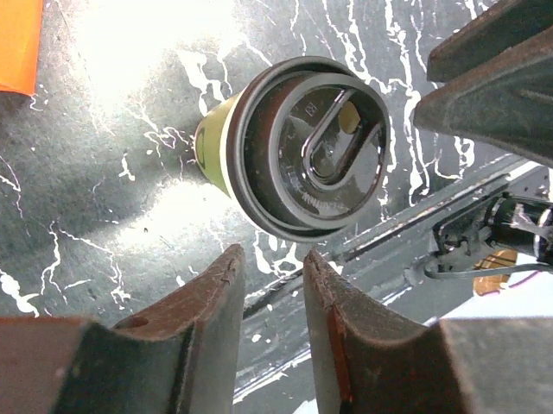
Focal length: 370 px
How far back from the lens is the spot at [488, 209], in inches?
Around 16.6 inches.
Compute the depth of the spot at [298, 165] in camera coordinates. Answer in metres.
Approximately 0.163 metres.
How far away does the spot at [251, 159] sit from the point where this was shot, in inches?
It's about 6.4 inches away.
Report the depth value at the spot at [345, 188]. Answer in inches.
Estimated at 7.0 inches.
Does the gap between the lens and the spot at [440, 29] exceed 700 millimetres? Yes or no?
no
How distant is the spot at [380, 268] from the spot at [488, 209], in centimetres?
It's about 15.5 centimetres.
